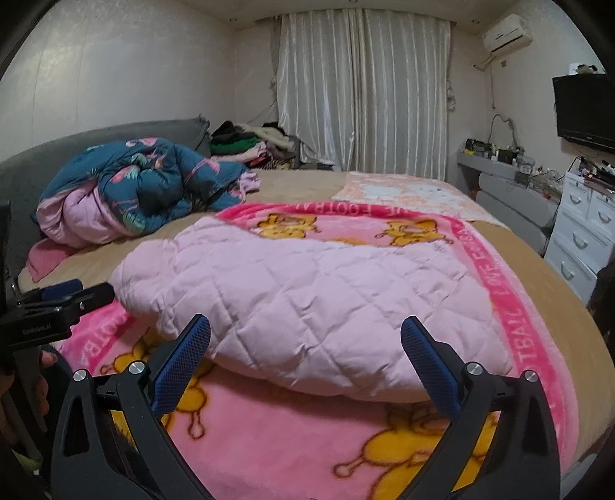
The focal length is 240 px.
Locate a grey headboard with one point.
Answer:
(115, 135)

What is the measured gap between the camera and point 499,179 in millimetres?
1449

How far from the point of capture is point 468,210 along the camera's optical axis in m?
0.879

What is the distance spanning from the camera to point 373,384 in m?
0.202

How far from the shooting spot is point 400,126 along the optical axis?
2.331 m

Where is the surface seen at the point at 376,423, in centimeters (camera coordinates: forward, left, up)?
(20.2, -7.9, -18.9)

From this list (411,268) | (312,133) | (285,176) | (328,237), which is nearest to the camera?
(411,268)

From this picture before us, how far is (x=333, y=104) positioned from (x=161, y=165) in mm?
2287

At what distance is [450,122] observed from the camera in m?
2.148

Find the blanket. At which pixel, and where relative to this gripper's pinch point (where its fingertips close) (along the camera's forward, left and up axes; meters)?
[292, 442], offset (0.064, 0.015, -0.170)

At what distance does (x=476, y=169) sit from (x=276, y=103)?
2.473 meters

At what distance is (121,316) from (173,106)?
2.246 m

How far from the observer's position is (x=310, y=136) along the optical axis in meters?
2.675

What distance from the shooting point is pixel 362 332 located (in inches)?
8.98

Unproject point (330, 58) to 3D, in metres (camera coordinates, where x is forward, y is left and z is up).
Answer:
(2.100, -0.292, 2.316)

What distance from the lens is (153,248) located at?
13.82 inches

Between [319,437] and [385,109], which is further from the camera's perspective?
[385,109]

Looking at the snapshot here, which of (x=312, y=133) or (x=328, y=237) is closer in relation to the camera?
(x=328, y=237)

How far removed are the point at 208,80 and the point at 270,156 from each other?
51.40 inches
